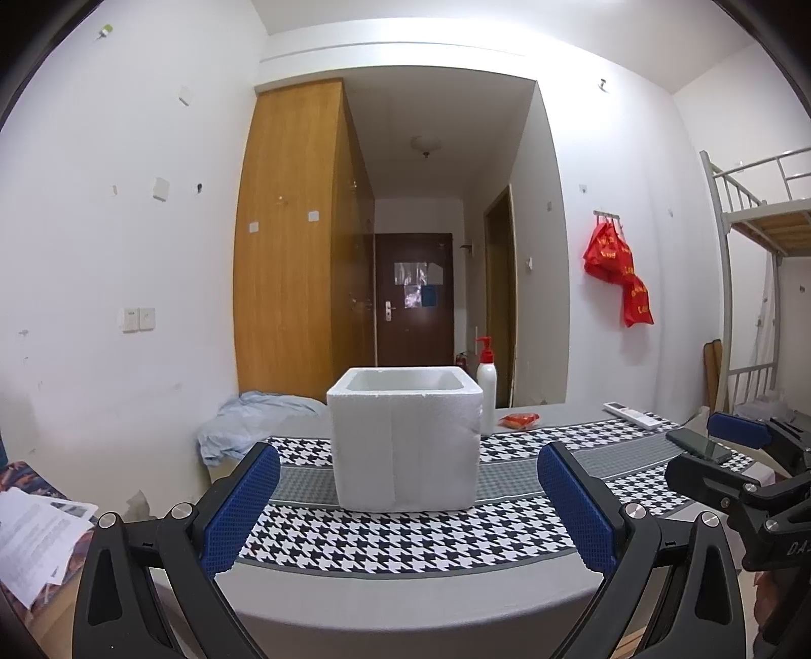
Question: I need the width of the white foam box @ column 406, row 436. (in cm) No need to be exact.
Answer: 18

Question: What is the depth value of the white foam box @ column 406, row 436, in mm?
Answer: 350

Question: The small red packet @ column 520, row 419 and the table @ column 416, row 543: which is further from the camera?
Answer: small red packet

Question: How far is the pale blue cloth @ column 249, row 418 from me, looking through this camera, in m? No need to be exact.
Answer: 1.34

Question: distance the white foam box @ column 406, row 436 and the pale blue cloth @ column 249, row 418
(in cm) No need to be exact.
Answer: 127

